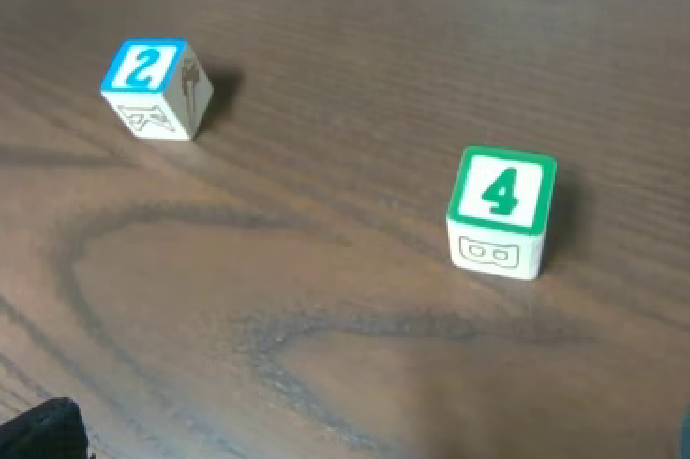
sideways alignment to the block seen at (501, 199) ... 3.9 cm right
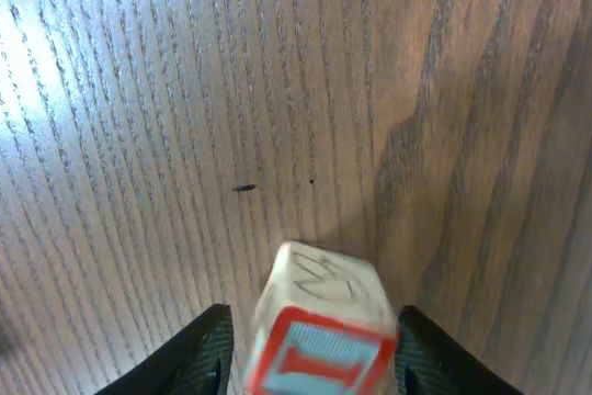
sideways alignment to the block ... 0.5 cm right
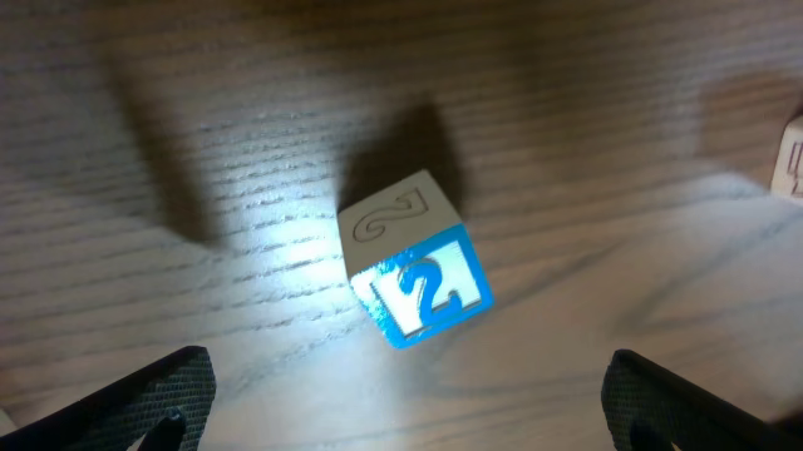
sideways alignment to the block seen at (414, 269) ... 0.3 cm right
